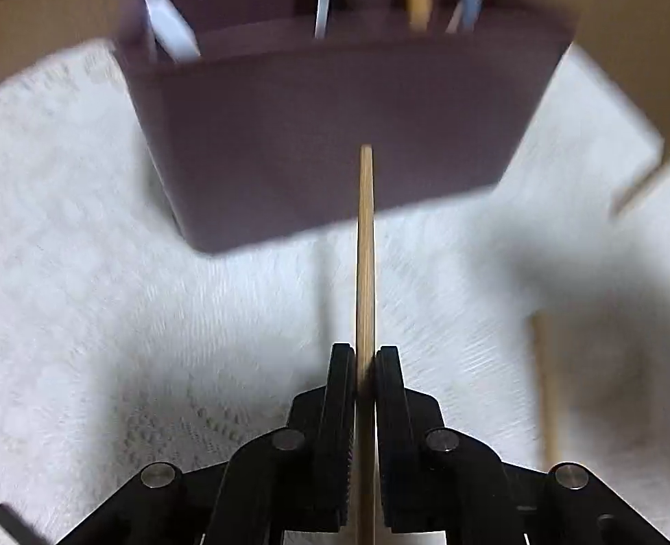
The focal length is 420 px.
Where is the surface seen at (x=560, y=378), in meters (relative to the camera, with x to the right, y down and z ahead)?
(0.105, 0.052, 0.174)

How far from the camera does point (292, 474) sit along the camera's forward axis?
7.7 cm

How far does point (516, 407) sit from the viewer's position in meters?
0.17

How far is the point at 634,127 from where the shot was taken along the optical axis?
28.3 cm

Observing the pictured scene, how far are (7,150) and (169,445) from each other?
0.790 feet

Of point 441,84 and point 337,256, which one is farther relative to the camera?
point 337,256

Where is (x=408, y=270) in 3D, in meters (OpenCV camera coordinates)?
(0.035, -0.001, 0.200)

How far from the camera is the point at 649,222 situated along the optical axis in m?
0.23

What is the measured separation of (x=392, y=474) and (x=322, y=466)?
14 millimetres

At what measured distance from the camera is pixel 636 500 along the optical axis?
0.14 metres

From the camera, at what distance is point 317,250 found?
0.664 ft

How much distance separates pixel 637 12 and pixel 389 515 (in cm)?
54.4

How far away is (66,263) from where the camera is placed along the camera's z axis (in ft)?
0.62

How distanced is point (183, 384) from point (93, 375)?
0.146 feet

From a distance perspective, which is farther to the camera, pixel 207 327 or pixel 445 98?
pixel 207 327

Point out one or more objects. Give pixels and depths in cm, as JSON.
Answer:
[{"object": "cloth-covered table", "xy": [17, 261], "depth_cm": 18.8}]

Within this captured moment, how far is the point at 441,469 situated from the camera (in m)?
0.07

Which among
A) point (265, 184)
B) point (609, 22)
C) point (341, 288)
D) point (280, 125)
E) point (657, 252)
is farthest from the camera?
point (609, 22)
